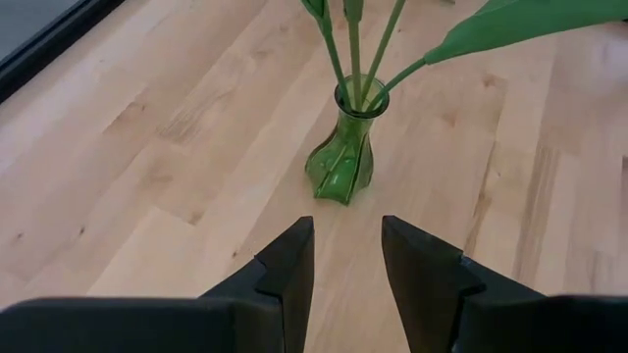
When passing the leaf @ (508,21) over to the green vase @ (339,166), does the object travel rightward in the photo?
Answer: no
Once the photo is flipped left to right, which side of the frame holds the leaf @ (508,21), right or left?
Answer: left
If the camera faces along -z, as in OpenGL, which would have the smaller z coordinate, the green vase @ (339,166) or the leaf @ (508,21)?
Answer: the green vase
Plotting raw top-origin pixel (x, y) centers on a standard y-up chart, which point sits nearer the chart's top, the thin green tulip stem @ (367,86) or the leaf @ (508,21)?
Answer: the thin green tulip stem
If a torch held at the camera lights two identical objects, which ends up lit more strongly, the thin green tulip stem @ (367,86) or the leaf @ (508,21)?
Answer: the leaf
